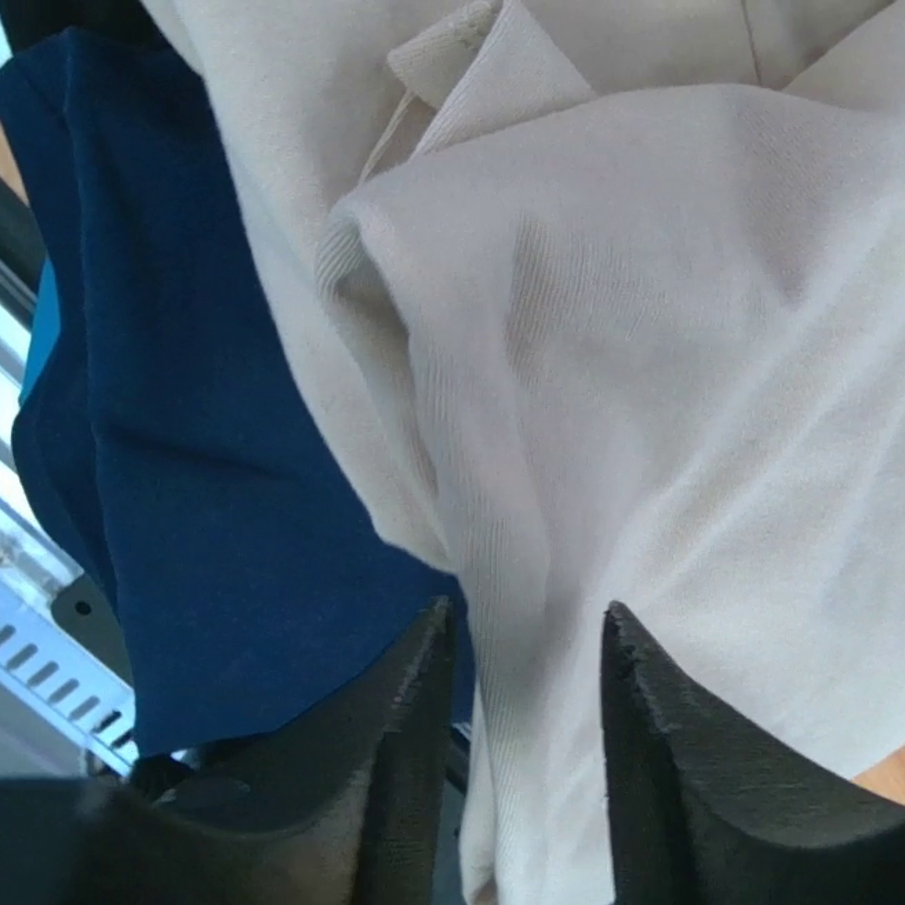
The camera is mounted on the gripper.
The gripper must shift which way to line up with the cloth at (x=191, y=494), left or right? Left.
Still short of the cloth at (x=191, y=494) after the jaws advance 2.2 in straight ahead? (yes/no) Yes.
